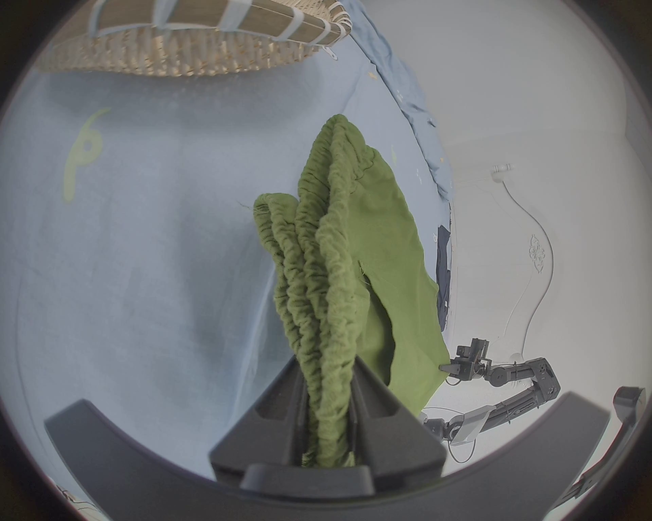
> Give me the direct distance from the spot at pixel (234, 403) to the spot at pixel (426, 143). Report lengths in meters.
approx 0.851 meters
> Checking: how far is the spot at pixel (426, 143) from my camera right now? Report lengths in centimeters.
Maybe 55.1 centimeters.
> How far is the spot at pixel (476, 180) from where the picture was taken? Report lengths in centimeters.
I'd say 98.4 centimeters.
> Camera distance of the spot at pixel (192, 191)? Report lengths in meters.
That's 0.078 meters.
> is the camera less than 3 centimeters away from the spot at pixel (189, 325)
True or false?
false
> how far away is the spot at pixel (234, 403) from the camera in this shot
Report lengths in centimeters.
Looks like 8.6 centimeters.
